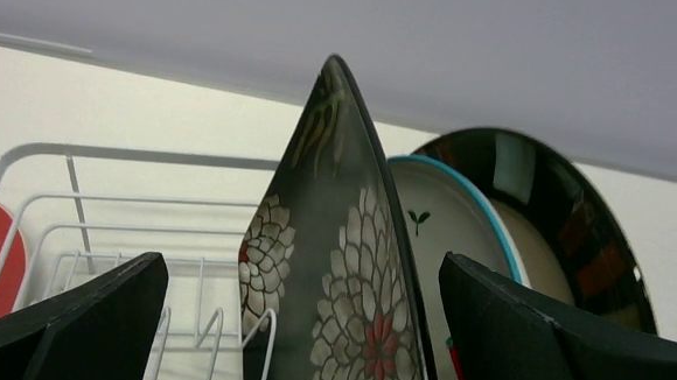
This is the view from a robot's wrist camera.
Input: Along the direction of approach, how far does the dark striped-rim plate @ x=555, y=208 lie ahead of the tips? Roughly is fine.
Output: 4 cm
Input: What is the fingertip distance to the white watermelon plate @ x=449, y=231? Roughly is fine.
Output: 8 cm
Input: Which way should the end effector shift to line up with the dark striped-rim plate @ x=555, y=208, left or right?
Output: Right
